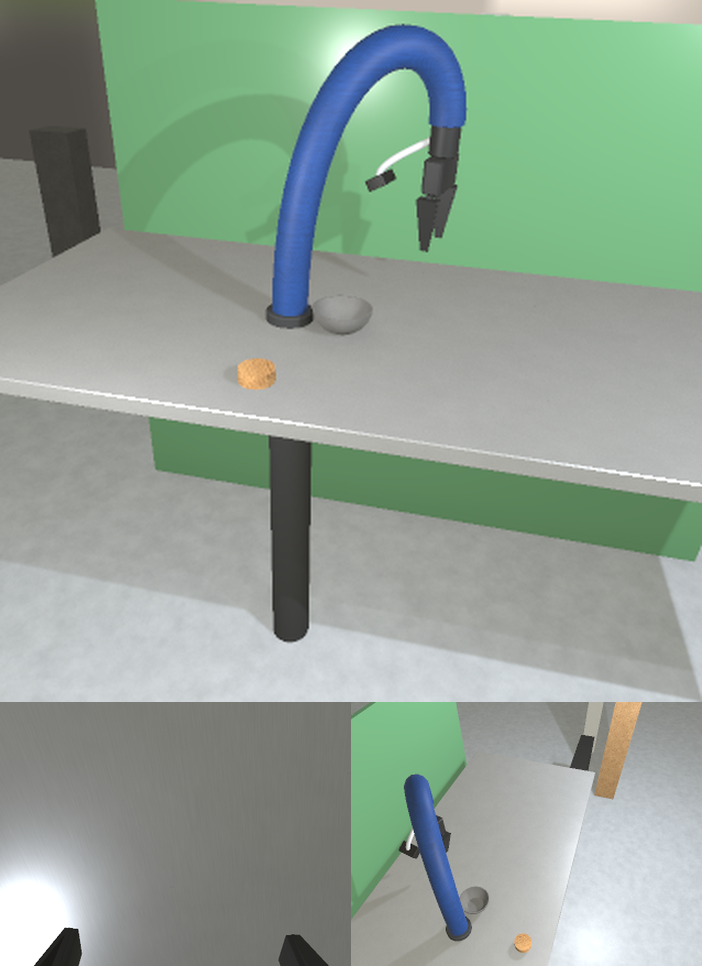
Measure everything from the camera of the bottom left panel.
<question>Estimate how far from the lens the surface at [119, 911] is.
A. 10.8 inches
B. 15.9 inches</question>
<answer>A. 10.8 inches</answer>
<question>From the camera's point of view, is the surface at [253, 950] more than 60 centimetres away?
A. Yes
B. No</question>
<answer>B. No</answer>
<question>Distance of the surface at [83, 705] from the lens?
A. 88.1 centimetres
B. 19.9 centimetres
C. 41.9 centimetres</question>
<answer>B. 19.9 centimetres</answer>
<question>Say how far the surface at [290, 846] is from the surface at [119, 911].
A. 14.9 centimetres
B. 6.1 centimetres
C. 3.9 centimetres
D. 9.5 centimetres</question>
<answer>A. 14.9 centimetres</answer>
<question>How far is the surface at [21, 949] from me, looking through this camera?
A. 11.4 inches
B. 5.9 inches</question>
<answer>A. 11.4 inches</answer>
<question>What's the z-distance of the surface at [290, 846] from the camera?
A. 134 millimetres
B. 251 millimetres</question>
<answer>B. 251 millimetres</answer>
